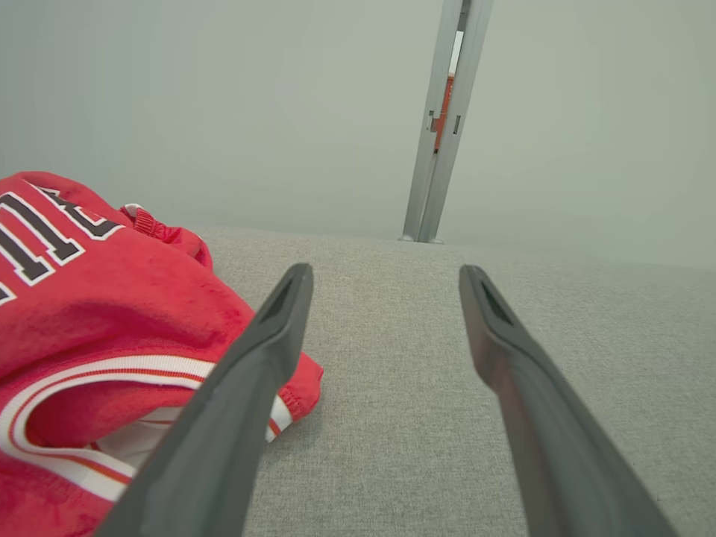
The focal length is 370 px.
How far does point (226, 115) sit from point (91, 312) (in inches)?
23.33

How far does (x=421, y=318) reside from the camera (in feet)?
1.087

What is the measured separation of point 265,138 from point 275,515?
0.635m

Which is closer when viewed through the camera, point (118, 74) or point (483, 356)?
point (483, 356)

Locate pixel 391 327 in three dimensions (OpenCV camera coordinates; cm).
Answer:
(2.9, 5.1, 31.7)

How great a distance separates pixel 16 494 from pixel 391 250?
0.380m

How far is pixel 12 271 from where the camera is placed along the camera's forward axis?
0.520 ft

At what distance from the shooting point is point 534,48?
0.618 metres

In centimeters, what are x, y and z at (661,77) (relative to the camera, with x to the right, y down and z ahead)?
(58.4, -36.8, 64.5)

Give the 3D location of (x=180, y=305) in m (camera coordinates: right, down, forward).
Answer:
(-0.091, 0.019, 0.190)

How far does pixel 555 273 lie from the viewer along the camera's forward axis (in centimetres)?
44.7

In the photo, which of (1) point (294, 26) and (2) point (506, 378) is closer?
(2) point (506, 378)

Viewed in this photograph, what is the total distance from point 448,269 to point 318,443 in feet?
0.848

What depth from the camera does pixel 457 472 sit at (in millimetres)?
216

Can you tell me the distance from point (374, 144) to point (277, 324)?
0.667 m

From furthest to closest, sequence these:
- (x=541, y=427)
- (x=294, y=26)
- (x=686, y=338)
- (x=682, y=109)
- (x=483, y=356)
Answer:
(x=682, y=109)
(x=294, y=26)
(x=686, y=338)
(x=483, y=356)
(x=541, y=427)

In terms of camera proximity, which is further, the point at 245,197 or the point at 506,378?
the point at 245,197

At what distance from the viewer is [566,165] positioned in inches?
28.75

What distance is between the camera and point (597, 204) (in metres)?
0.779

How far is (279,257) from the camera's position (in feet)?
1.332

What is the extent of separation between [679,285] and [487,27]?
50.6cm

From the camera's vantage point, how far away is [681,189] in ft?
2.512

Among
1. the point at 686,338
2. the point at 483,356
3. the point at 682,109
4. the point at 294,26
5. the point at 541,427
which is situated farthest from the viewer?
the point at 682,109
